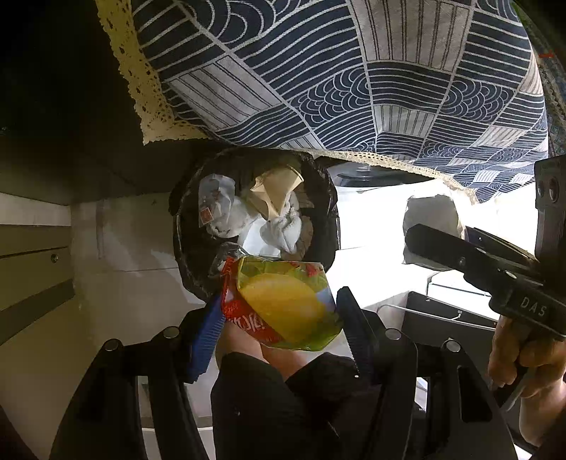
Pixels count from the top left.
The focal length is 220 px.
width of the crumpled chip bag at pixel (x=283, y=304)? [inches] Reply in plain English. Edge to edge, the crumpled chip bag at pixel (x=283, y=304) spans 2.4 in.
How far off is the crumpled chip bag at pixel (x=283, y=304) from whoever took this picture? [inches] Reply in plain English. The camera sees the crumpled chip bag at pixel (x=283, y=304) at a depth of 4.2 in.
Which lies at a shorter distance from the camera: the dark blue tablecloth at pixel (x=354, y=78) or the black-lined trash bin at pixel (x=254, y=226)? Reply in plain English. Weighing the dark blue tablecloth at pixel (x=354, y=78) against the black-lined trash bin at pixel (x=254, y=226) for camera distance, the nearer is the dark blue tablecloth.
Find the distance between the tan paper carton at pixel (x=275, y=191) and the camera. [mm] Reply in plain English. The tan paper carton at pixel (x=275, y=191) appears at a camera distance of 330 mm.
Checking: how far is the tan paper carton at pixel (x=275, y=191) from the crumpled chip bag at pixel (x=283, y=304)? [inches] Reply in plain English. The actual distance between the tan paper carton at pixel (x=275, y=191) and the crumpled chip bag at pixel (x=283, y=304) is close to 9.7 in.
